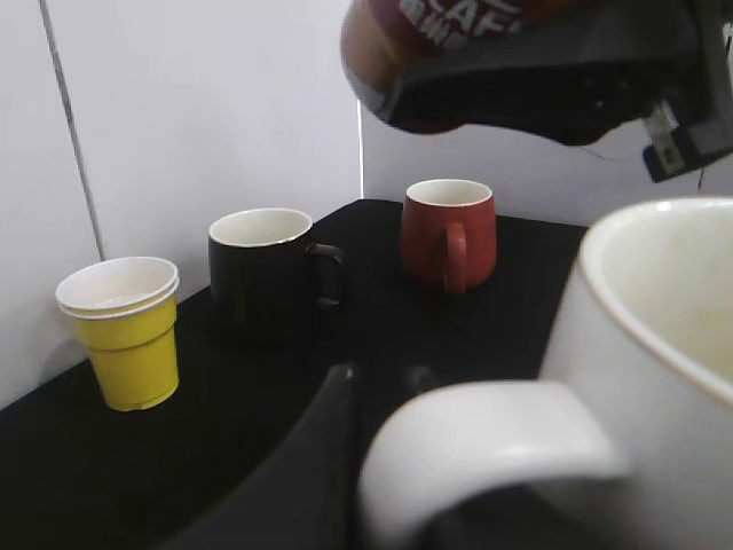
Prompt: What's the camera's distance to the surface at (196, 65)?
Response: 48.3 cm.

Prompt: What's the camera's distance to the surface at (312, 249)?
Response: 44.3 cm.

Prompt: What's the camera's distance to the surface at (574, 204)?
Response: 65.4 cm.

Prompt: What's the camera's distance to the surface at (531, 140)?
Response: 65.2 cm.

Prompt: What's the camera's distance to the surface at (669, 305)?
Response: 11.2 cm.

Prompt: What's the camera's distance to the surface at (526, 372)?
Response: 39.7 cm.

Prompt: In this photo, does the surface at (367, 211) lie less than 40 cm from the point the shot was taken from? Return a boolean.
Response: false

